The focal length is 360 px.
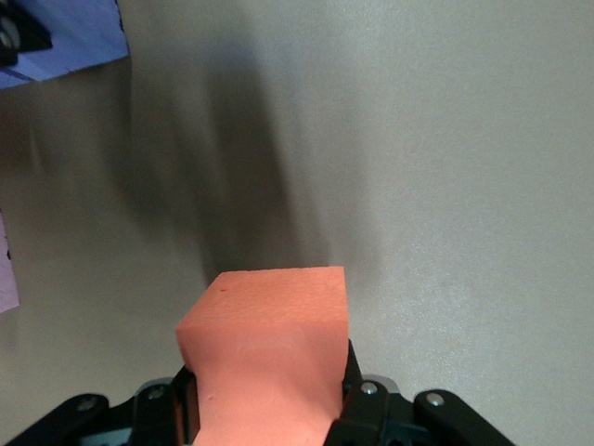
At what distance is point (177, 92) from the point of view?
0.668 ft

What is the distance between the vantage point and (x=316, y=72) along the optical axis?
19.4 centimetres

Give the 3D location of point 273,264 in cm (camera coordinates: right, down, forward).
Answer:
(-1.5, 2.3, 20.7)

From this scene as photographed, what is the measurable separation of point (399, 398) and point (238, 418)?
54 millimetres

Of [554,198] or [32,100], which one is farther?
[32,100]

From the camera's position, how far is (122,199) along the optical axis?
0.213 meters

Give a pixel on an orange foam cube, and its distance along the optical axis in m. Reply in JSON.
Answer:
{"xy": [264, 353], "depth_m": 0.116}

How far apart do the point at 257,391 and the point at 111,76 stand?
19.2 cm

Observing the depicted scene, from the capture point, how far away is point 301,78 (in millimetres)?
195

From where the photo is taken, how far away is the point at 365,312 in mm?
203

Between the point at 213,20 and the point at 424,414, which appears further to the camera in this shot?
the point at 213,20

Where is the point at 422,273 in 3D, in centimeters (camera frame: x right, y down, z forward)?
(6.8, 2.7, 19.7)

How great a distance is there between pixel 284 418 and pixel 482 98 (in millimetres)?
177

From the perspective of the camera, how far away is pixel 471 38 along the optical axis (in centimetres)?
18.3

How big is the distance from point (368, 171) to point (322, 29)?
80 mm

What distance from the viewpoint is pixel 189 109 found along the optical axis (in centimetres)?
20.4

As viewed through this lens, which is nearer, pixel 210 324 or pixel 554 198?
pixel 210 324

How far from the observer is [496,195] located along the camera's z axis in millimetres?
189
